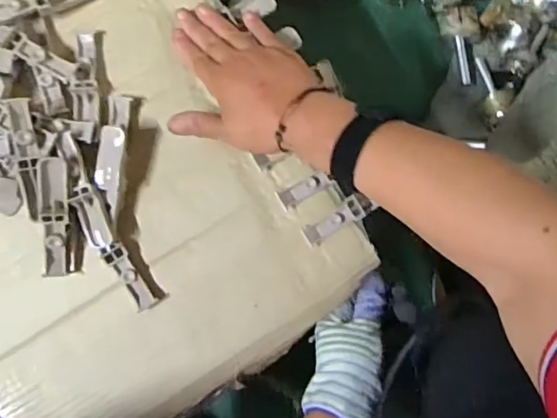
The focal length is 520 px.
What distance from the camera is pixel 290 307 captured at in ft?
1.529

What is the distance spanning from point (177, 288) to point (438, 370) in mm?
243

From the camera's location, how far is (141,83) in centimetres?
49.2

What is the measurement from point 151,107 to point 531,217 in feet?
1.128

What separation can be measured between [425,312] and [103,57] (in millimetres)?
373

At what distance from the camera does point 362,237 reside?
0.470 meters

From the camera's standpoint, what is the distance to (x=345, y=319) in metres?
0.467

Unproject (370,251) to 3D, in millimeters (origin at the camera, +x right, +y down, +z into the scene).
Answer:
(84, 39, 468)

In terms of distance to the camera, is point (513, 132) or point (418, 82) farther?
point (418, 82)

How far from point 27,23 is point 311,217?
0.299 m

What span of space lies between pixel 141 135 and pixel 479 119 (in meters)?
0.512

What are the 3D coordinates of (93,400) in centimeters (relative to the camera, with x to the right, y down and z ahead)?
(-15.7, 16.3, 46.1)

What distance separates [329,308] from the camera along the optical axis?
470 mm

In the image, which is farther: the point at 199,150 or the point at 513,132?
the point at 513,132

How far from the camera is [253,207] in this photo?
1.569 feet

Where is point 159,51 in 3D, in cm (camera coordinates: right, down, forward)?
(-10.9, -14.4, 49.7)

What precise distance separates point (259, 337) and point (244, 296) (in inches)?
1.49

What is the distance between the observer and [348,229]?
0.471 meters

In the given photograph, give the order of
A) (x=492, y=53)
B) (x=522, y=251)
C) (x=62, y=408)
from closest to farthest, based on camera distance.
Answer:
1. (x=522, y=251)
2. (x=62, y=408)
3. (x=492, y=53)

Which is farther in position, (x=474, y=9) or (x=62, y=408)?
(x=474, y=9)

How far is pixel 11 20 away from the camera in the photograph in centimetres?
47.3

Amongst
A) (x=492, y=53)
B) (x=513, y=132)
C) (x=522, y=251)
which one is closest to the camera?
(x=522, y=251)

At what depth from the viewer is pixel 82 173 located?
45.8 centimetres
